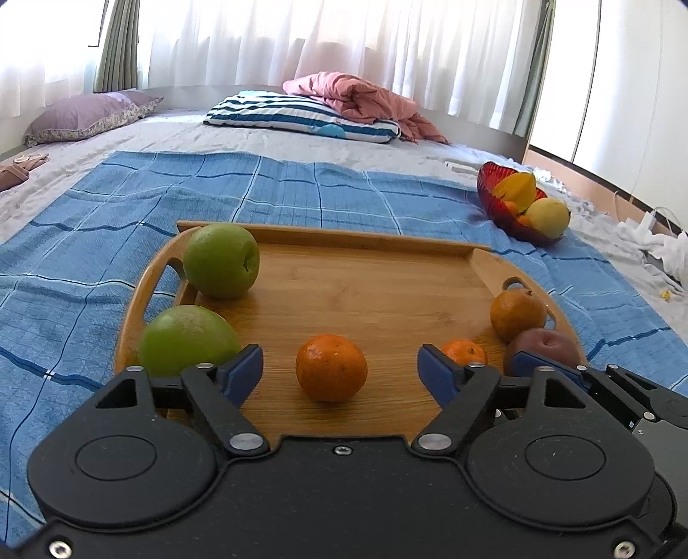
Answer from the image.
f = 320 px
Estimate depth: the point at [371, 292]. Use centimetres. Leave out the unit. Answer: 29.0
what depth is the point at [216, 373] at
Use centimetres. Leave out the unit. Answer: 10.0
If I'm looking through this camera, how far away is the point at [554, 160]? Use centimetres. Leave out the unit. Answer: 130.4
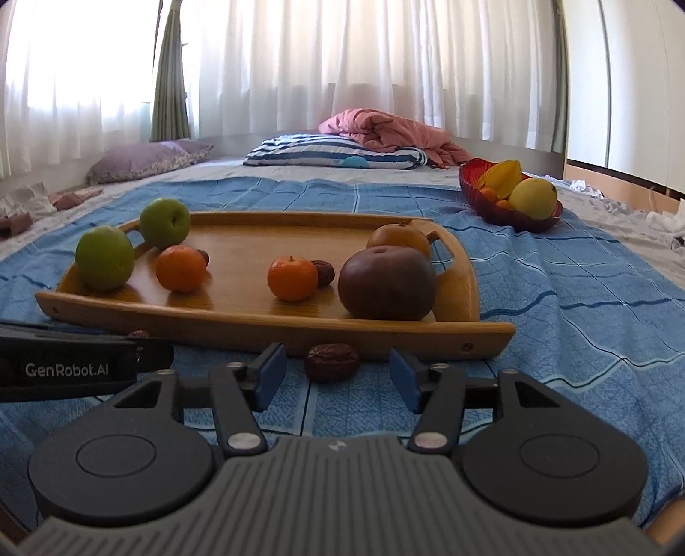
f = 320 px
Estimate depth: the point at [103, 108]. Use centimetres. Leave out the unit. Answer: 105.1
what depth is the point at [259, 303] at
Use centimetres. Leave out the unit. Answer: 23.2
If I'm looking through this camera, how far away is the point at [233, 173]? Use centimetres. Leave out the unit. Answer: 101.5
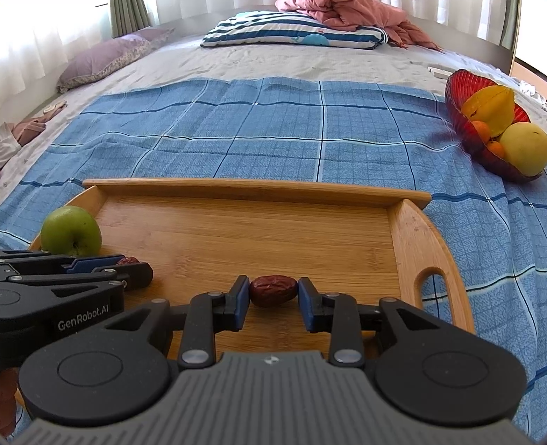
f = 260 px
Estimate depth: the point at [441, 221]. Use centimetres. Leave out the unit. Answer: 20.9
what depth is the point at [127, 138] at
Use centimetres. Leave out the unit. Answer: 32.5
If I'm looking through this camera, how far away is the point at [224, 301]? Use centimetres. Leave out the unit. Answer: 10.0
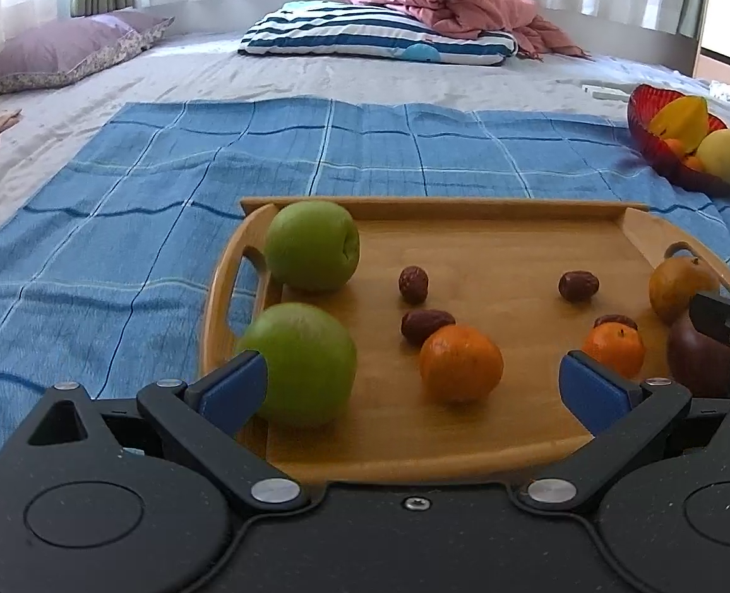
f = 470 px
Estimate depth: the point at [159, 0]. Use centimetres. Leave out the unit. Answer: 133.6
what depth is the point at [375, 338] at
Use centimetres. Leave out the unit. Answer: 27.8
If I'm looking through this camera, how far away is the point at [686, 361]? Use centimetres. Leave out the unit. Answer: 22.4
